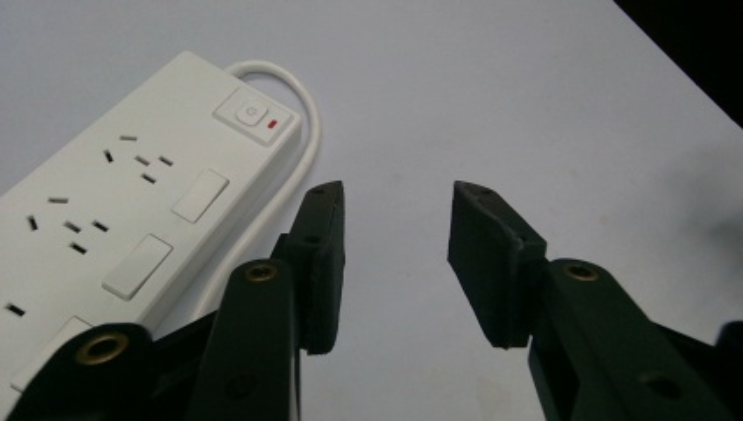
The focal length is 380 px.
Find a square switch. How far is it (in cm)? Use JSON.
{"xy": [249, 113], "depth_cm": 22.0}
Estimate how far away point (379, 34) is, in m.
0.31
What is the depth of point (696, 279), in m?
0.29
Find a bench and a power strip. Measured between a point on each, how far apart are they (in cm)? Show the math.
Bench: at (526, 106), depth: about 32.3 cm
Power strip: at (132, 202), depth: about 18.4 cm
Offset in the image plane: about 26.3 cm
Depth offset = 32.3 - 18.4 = 13.9 cm
Distance = sqrt(offset in the image plane^2 + depth offset^2) = sqrt(26.3^2 + 13.9^2) = 29.7 cm
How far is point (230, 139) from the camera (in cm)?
21.2
